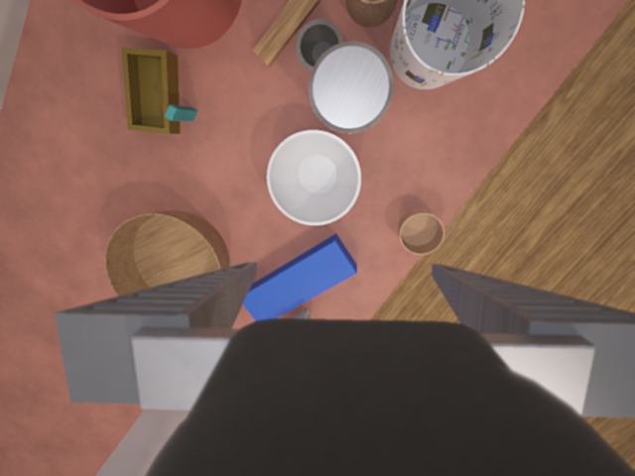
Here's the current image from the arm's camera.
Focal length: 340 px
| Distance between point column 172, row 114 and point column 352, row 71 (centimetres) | 19.9 cm |
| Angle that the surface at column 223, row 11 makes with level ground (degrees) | 88 deg |
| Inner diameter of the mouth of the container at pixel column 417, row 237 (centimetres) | 4.7 cm |
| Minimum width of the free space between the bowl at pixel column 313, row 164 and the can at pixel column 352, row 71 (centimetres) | 0.7 cm |
